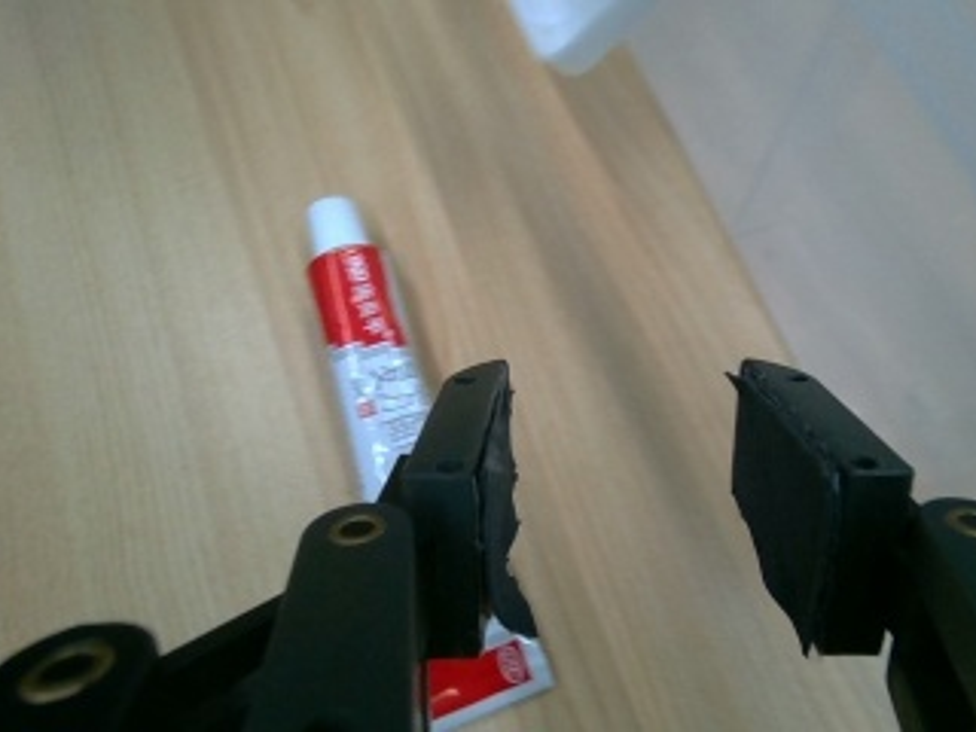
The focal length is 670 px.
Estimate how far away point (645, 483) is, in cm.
17.0
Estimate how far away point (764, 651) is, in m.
0.158
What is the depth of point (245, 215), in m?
0.192
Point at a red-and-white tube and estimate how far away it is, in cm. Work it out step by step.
Pixel: (373, 364)
Opposite edges: (330, 354), (407, 336)
Size in the image = √((407 - 330)² + (354 - 336)²) = 79 px
Physical size ≈ 1.9 cm
Distance = focal length × physical size / size in the image = 670 × 1.9 / 79 = 16.1 cm
